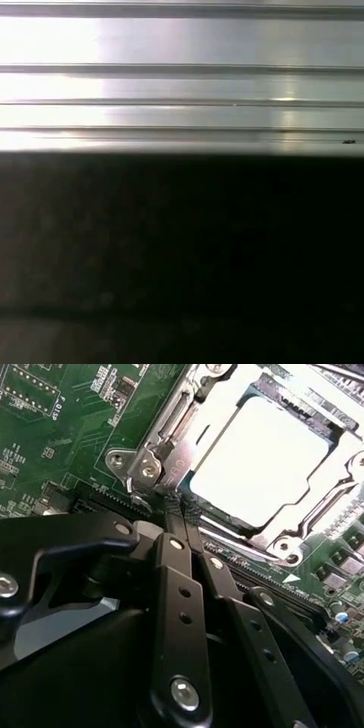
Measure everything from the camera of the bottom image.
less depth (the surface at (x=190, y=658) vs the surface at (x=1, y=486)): the surface at (x=190, y=658)
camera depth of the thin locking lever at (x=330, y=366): 13.0 centimetres
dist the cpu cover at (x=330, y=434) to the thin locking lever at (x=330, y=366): 2.4 centimetres
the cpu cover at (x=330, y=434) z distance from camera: 14.1 centimetres
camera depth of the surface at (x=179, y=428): 13.3 centimetres
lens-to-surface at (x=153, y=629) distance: 7.7 centimetres
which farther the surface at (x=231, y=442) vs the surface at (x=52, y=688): the surface at (x=231, y=442)
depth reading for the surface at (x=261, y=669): 7.8 centimetres
